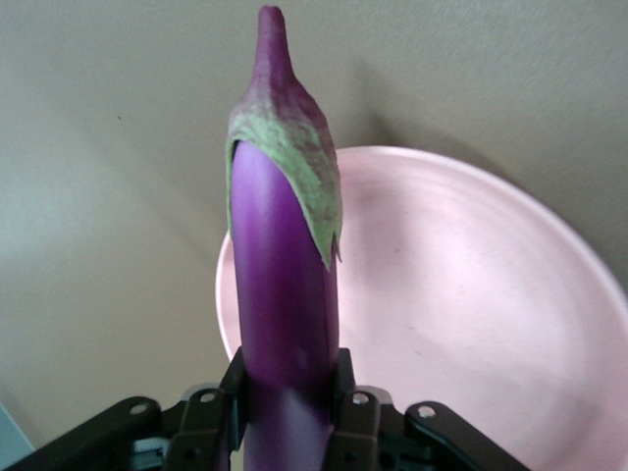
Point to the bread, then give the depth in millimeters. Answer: I don't see the bread anywhere in the frame.
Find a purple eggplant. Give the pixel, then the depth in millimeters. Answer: (285,265), 108 mm
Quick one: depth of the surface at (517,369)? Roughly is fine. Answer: 166 mm, roughly.
